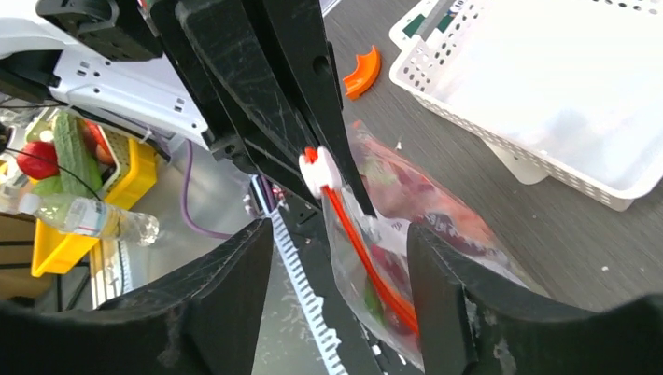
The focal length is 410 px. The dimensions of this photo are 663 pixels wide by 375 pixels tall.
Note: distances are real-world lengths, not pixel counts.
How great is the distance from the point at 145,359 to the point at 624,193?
1.213ft

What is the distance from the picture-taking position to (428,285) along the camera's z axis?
0.110 meters

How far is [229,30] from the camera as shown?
149 millimetres

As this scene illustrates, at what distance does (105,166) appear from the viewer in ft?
2.793

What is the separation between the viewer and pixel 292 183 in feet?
0.699

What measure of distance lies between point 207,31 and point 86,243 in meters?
0.896

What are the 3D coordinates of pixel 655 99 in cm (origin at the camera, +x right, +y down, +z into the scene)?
(32.9, -8.9, 39.2)

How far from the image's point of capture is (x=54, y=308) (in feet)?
8.201

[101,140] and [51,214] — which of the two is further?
[101,140]

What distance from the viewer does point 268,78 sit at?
0.162 metres

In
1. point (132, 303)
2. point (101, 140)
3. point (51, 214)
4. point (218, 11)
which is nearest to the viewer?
point (132, 303)

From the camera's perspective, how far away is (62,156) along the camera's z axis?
0.804m

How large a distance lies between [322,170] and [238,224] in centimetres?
54.0

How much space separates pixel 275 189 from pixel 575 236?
43.2cm

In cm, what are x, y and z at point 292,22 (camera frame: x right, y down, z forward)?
(-1.5, -6.4, 15.6)

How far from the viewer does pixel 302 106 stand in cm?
17.1

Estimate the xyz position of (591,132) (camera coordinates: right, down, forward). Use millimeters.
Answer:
(278, -58, 417)

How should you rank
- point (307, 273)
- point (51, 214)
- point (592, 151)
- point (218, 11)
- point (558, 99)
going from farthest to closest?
point (51, 214), point (307, 273), point (558, 99), point (592, 151), point (218, 11)

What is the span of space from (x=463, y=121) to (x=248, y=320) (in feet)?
1.324

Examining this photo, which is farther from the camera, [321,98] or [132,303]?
[321,98]

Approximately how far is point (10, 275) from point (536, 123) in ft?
9.900

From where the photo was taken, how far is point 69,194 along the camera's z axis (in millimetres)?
706

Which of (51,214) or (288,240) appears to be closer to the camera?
(288,240)
